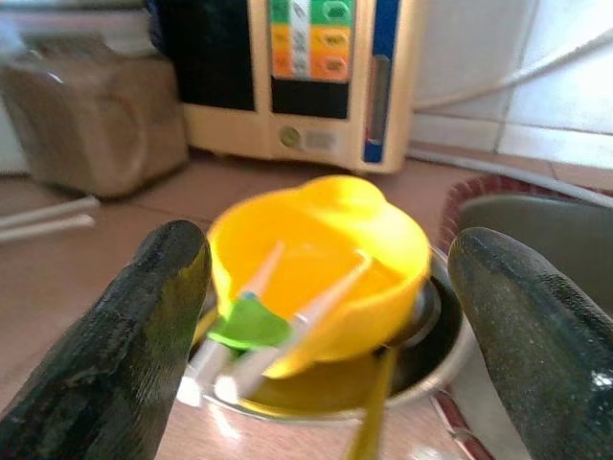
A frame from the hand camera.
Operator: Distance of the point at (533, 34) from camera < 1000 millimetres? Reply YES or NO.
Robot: YES
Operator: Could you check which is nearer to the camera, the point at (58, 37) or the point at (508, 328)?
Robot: the point at (508, 328)
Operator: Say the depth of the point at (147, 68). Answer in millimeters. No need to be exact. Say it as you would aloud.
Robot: three hundred fifteen millimetres
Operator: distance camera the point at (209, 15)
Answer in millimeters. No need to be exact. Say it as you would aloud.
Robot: three hundred twenty-five millimetres
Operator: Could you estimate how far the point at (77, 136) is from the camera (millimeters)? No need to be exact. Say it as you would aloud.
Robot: two hundred ninety-five millimetres
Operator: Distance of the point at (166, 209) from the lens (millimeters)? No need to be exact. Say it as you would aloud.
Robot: three hundred twenty-seven millimetres
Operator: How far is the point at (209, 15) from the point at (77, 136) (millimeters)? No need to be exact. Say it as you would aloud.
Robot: one hundred forty-eight millimetres
